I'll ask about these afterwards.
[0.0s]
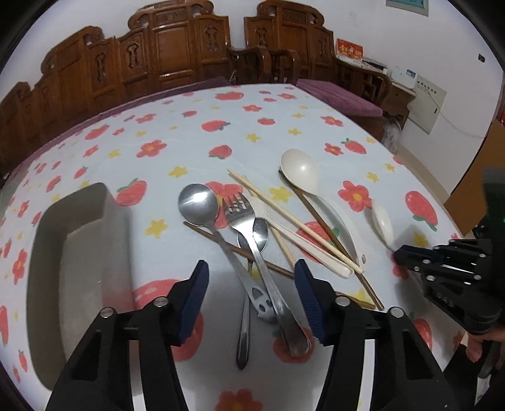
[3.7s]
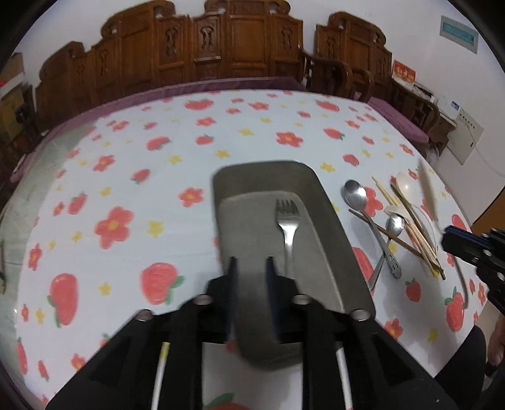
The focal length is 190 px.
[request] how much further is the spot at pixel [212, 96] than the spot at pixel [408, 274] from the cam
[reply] 28.5 centimetres farther.
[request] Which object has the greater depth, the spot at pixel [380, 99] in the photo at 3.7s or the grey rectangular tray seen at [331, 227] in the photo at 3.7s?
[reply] My answer is the spot at pixel [380, 99] in the photo at 3.7s.
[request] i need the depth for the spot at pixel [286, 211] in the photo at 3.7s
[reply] The spot at pixel [286, 211] in the photo at 3.7s sits about 23.3 centimetres away.
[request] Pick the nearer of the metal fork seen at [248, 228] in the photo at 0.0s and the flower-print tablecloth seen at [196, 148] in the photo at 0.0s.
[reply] The metal fork is nearer the lens.
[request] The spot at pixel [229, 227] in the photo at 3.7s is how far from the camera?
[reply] The spot at pixel [229, 227] in the photo at 3.7s sits about 23.0 centimetres away.
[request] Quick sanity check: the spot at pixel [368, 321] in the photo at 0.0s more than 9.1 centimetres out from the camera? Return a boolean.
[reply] False
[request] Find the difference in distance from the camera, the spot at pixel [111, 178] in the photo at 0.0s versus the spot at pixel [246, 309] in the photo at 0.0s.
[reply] About 9.6 centimetres.
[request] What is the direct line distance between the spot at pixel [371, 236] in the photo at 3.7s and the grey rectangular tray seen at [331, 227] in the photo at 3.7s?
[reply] Straight line: 9.2 centimetres.
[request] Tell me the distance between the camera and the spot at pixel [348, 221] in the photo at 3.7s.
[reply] It's 24.8 centimetres away.
